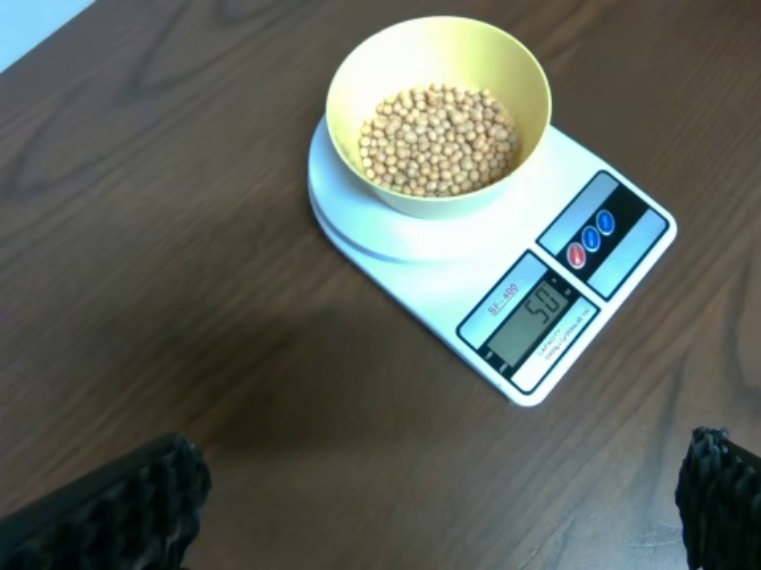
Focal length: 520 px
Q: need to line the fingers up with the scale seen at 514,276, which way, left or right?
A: Right
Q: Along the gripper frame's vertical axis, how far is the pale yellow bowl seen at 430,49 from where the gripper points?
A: Up: 6.4 cm
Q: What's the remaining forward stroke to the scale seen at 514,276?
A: ~20.1 cm
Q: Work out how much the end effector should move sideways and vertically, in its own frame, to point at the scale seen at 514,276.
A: Right: 4.0 cm, down: 5.5 cm
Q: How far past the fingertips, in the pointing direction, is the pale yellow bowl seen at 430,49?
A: ~26.2 cm
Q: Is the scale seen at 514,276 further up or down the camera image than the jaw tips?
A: Up
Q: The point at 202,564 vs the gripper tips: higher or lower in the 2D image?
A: Lower
